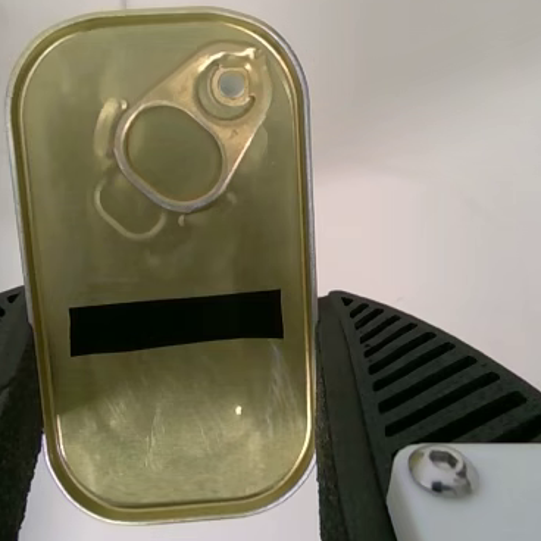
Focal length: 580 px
Q1. Grasp planning: width of the gold tin?
[A] 6 cm
[B] 9 cm
A1. [A] 6 cm

Q2. how far away is the gold tin from the camera in this shot
[A] 6 cm
[B] 11 cm
A2. [B] 11 cm

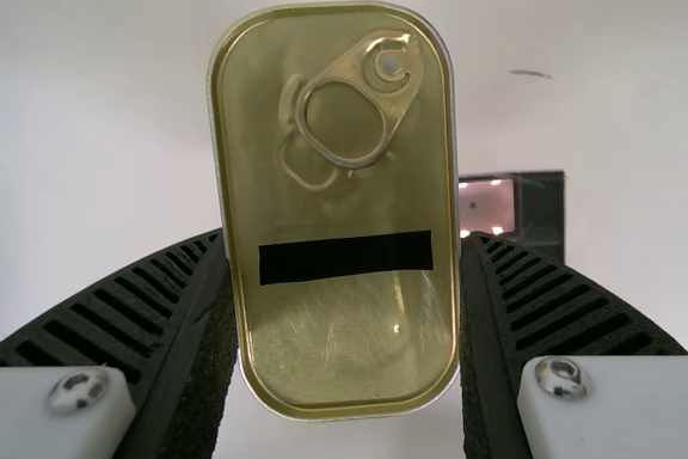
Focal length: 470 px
Q3. how far away is the gold tin from the camera in this shot
[A] 16 cm
[B] 5 cm
[C] 11 cm
[D] 8 cm
A3. [C] 11 cm

